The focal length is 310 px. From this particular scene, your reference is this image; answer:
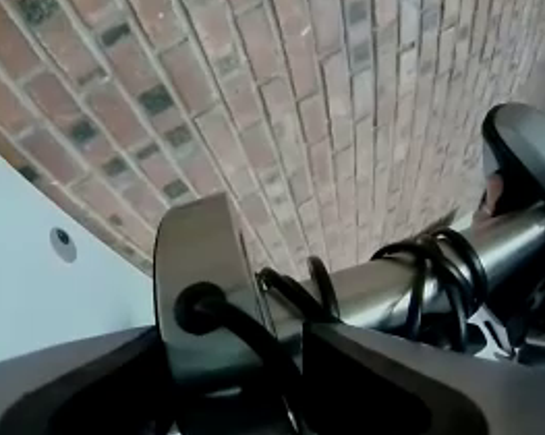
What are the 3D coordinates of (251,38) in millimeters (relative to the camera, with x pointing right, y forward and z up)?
(-26, 398, 253)

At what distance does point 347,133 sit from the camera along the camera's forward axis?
2.130ft

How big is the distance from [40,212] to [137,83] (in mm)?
237

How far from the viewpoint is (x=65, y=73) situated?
31.5 cm

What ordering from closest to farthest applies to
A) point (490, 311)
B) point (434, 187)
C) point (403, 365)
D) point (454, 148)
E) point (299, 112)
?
point (403, 365) < point (490, 311) < point (299, 112) < point (454, 148) < point (434, 187)

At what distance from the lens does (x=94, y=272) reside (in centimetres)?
46.4

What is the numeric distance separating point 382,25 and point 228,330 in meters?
0.57

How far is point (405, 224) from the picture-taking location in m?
1.23

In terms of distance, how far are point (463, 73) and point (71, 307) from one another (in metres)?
0.94

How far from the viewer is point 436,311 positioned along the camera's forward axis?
0.435 ft

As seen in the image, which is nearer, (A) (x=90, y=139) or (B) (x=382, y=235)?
(A) (x=90, y=139)

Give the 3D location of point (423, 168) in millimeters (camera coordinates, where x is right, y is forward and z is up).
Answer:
(483, 950, 146)

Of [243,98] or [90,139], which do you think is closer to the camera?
[90,139]

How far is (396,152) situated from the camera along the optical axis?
0.80 meters

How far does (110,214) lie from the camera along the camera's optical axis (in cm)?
52.7

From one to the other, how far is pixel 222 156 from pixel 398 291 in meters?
0.47

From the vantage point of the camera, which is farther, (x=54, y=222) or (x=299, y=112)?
(x=299, y=112)

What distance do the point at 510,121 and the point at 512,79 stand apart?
1.00 meters

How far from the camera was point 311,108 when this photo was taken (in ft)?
1.82

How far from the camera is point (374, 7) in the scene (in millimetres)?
440

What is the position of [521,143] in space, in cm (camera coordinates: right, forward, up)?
(13.9, 14.8, 3.6)

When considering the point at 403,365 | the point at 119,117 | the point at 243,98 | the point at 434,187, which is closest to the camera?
the point at 403,365

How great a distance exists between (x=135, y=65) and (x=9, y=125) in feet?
0.64
